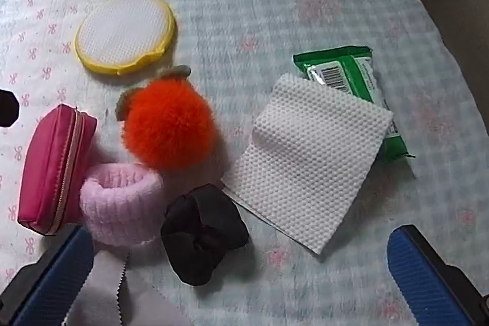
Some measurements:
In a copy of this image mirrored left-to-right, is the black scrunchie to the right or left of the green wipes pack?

Right.

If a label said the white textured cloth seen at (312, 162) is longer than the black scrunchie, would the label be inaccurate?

No.

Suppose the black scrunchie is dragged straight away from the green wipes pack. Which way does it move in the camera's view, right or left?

Left.

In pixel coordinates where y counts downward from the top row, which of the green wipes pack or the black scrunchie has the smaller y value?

The green wipes pack.

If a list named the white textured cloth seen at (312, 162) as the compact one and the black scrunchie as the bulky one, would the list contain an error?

Yes.

